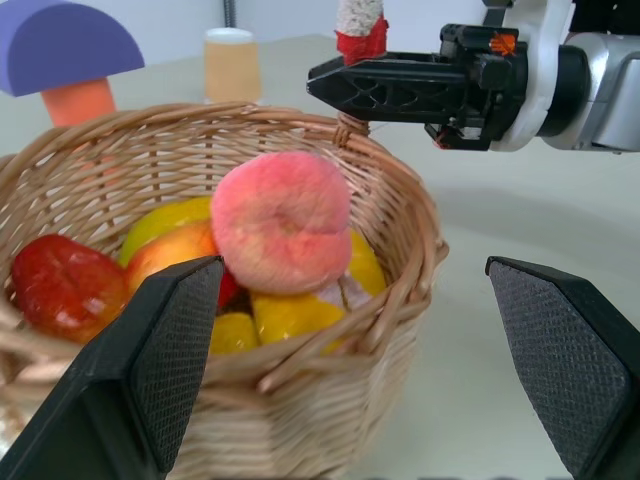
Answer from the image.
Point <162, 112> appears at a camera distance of 8.7 in.
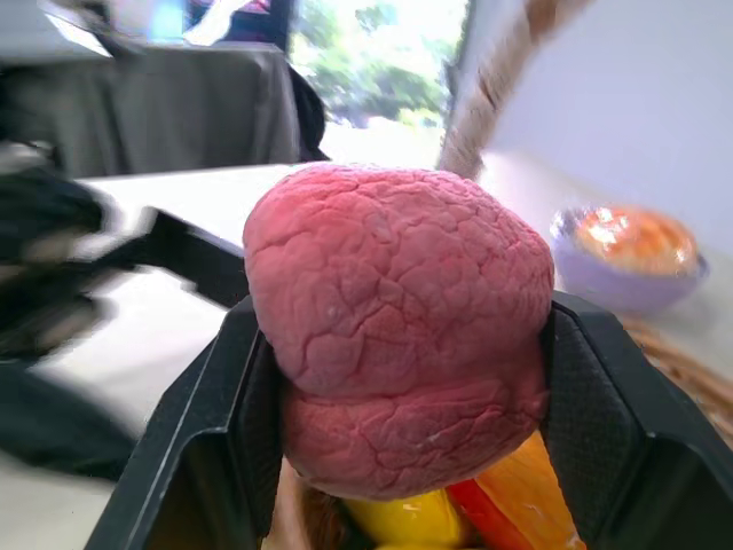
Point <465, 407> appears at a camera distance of 2.9 in.
